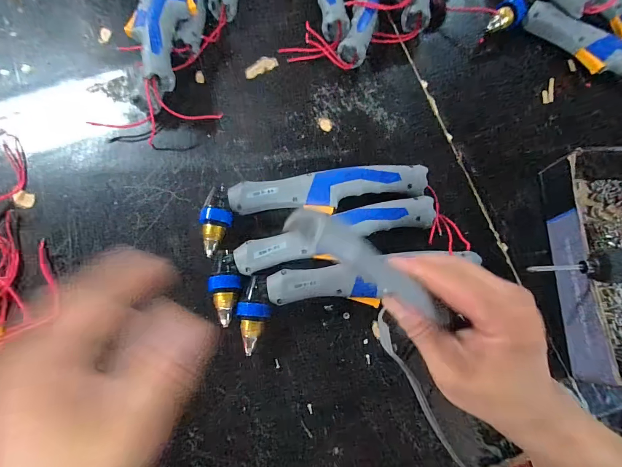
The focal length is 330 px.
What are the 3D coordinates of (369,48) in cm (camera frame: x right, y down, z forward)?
(8.1, -25.4, 45.5)

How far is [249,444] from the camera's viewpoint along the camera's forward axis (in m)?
0.347

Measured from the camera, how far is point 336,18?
0.439 metres

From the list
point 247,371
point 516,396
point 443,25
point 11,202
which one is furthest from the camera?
point 443,25

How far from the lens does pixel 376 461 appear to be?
0.337m

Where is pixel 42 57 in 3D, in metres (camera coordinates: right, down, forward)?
(-0.382, -0.251, 0.471)

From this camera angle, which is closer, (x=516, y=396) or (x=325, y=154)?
(x=516, y=396)

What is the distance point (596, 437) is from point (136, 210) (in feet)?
1.550

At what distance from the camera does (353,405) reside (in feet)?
1.163

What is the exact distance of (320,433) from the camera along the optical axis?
1.139 ft

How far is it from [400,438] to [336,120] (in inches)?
14.79

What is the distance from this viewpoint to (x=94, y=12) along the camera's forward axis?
48.4 cm

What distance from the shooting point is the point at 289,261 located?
0.367 meters

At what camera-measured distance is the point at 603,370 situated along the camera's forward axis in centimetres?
31.8

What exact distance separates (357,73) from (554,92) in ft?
0.860

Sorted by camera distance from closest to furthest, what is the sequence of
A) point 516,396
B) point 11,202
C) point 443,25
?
point 516,396 → point 11,202 → point 443,25

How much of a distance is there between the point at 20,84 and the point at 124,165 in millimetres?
207

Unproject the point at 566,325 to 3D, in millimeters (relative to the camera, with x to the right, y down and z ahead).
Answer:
(283, 102, 366)

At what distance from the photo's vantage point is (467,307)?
0.191m

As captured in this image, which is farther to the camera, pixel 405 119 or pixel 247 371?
pixel 405 119

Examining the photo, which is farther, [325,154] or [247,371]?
[325,154]

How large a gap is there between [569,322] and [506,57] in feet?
1.195

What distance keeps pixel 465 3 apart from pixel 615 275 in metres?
0.425
